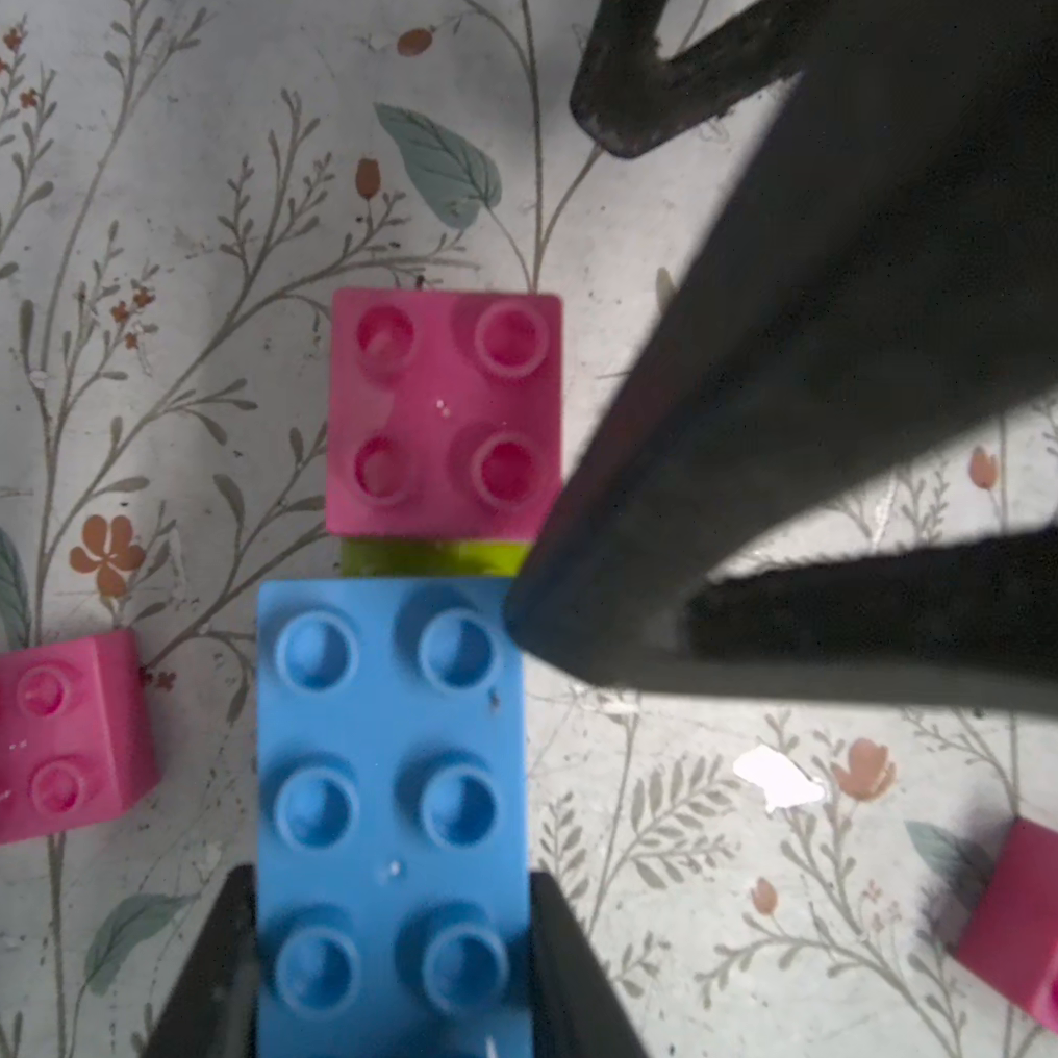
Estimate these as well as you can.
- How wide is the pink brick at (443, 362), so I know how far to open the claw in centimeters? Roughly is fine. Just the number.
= 3
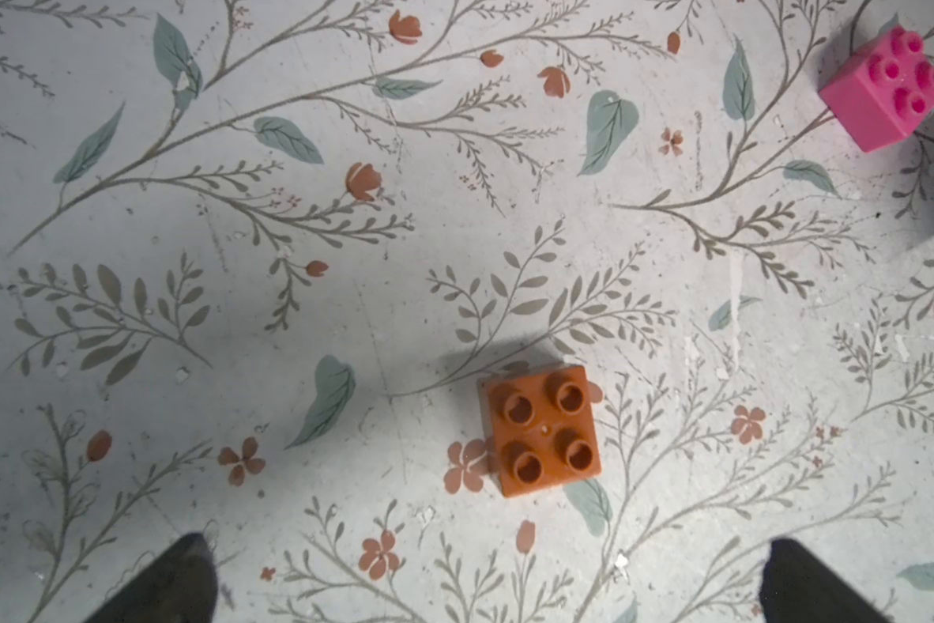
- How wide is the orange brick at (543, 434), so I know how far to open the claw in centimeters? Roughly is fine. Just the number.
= 3
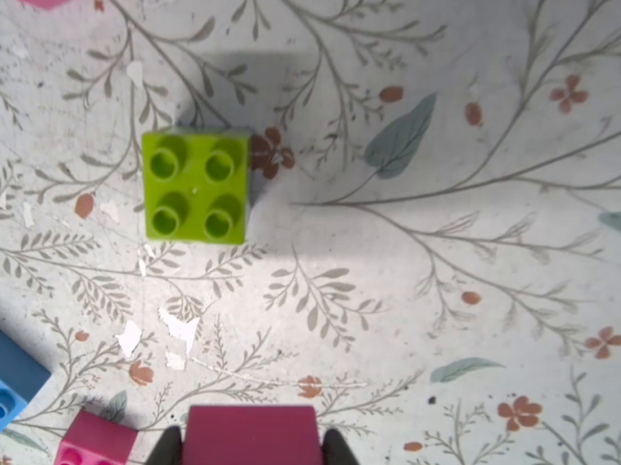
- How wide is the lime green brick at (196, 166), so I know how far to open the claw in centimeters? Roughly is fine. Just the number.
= 3
